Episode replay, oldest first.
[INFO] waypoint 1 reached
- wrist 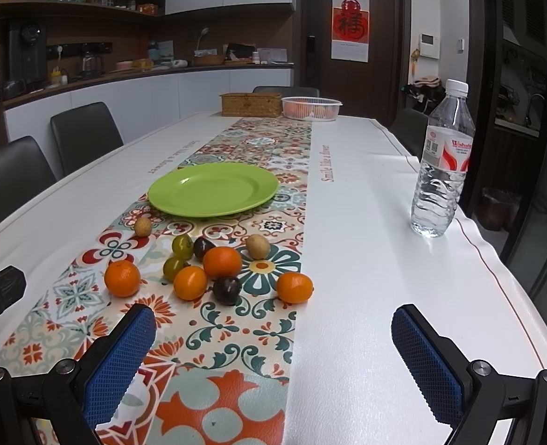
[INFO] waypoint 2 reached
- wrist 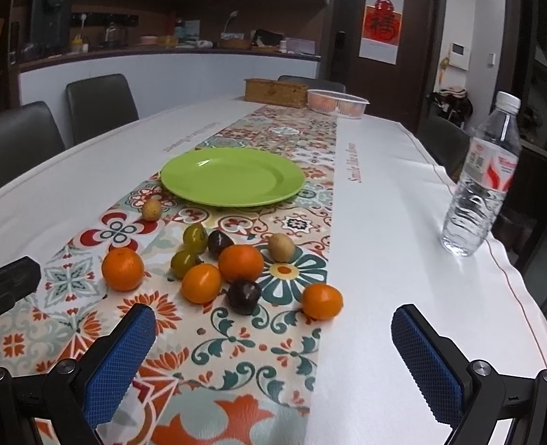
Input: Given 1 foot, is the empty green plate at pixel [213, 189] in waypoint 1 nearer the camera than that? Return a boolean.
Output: False
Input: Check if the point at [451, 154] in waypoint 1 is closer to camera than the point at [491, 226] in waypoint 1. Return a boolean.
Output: True
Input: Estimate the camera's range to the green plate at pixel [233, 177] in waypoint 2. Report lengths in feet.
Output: 1.5 feet.
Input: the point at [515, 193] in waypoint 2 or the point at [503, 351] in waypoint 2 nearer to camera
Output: The point at [503, 351] in waypoint 2.
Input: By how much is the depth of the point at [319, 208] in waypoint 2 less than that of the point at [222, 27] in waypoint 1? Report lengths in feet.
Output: 5.2 feet.
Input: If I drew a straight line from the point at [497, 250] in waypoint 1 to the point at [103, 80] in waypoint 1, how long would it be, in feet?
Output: 8.4 feet.
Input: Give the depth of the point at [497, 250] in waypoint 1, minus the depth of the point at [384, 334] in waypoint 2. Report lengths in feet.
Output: 4.1 feet.
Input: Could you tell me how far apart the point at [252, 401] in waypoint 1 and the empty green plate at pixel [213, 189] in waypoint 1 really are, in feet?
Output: 1.2 feet.
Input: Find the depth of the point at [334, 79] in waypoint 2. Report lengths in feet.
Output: 7.4 feet.
